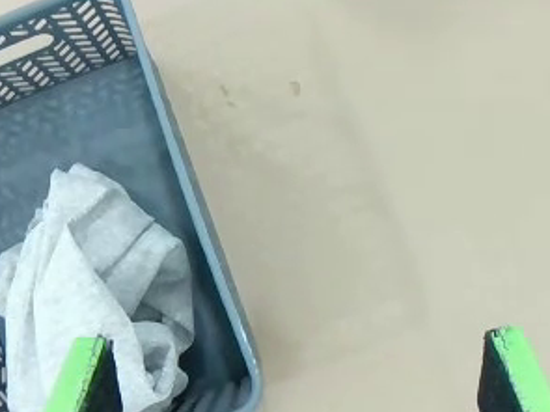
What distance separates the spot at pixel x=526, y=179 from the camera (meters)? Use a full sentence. The distance from the camera to the spot at pixel x=526, y=179 is 0.524 meters.
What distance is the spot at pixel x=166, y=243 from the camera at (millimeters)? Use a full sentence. The camera sees the spot at pixel x=166, y=243 at a depth of 449 millimeters.
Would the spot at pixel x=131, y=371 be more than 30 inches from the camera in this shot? no
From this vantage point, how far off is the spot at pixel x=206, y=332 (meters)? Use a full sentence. The distance between the lens and the spot at pixel x=206, y=332 is 0.524 meters.
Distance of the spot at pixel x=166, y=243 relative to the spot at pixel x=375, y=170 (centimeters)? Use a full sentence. The spot at pixel x=375, y=170 and the spot at pixel x=166, y=243 are 18.2 centimeters apart.
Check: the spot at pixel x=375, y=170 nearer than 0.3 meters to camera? no
